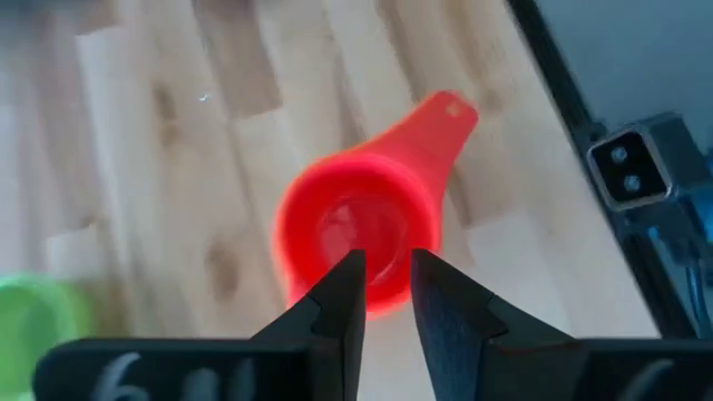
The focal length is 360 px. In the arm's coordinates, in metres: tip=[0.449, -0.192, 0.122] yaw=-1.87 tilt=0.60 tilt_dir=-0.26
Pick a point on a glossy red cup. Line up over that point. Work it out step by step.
Glossy red cup: at (362, 233)
Where the gripper would land: (382, 279)
Offset right in the image ≈ -0.010 m
Offset up in the image ≈ 0.027 m
Image right, in the arm's axes = (cos(yaw), sin(yaw)) = (cos(-1.87), sin(-1.87)) = (-0.295, -0.956)
Image up, in the arm's axes = (-sin(yaw), cos(yaw)) = (0.956, -0.295)
Move = offset right × image right + offset up × image up = -0.010 × (-0.295, -0.956) + 0.027 × (0.956, -0.295) = (0.029, 0.002) m
Goal = tip + move = (0.449, -0.192) + (0.029, 0.002) = (0.478, -0.190) m
Length of the move = √(0.029² + 0.002²) = 0.029 m
Lined up before moving (within 0.02 m)? 0.029 ≥ 0.02, so no
